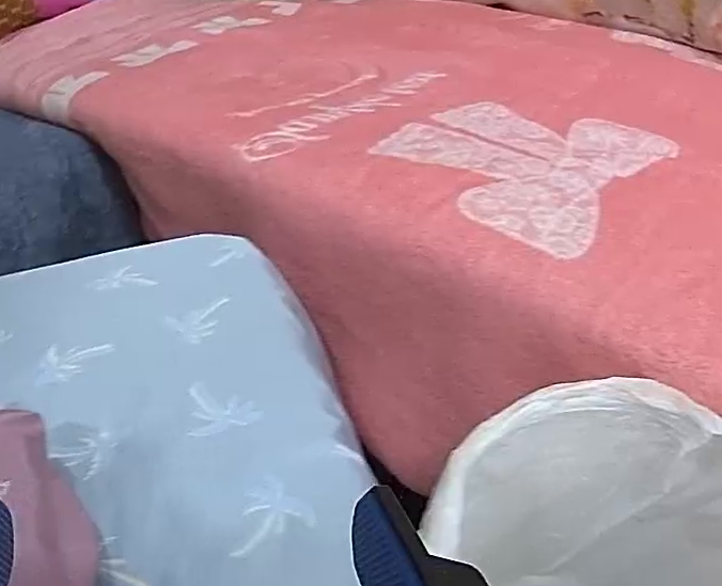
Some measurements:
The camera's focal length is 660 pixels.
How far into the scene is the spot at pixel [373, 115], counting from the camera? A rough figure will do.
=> 63cm.
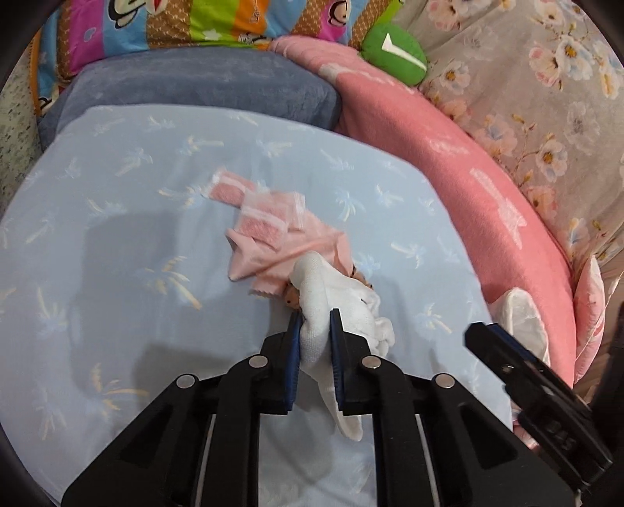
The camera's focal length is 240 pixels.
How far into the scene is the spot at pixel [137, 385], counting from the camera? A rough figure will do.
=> 10cm.
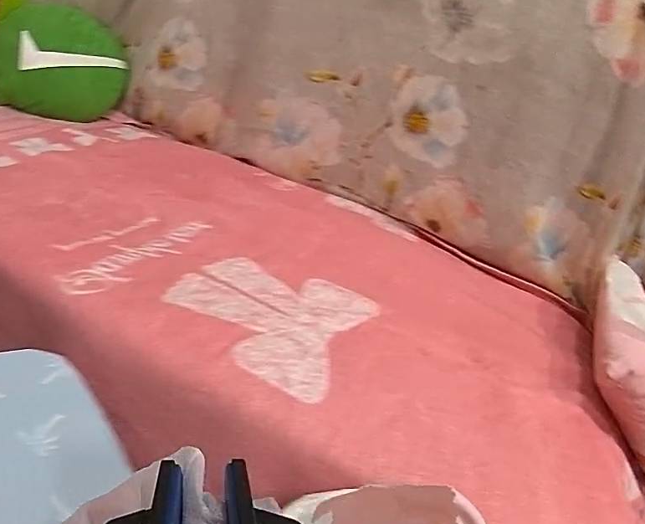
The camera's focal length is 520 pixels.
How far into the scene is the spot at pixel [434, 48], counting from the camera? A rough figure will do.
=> 91cm.
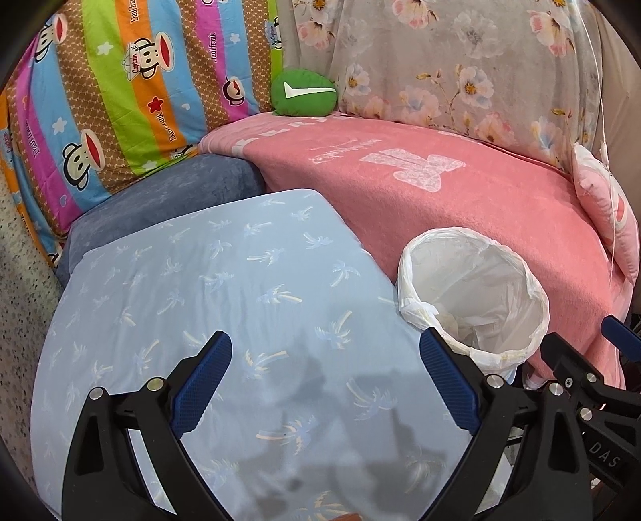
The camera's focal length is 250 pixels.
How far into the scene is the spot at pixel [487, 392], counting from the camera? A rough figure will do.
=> 6cm.
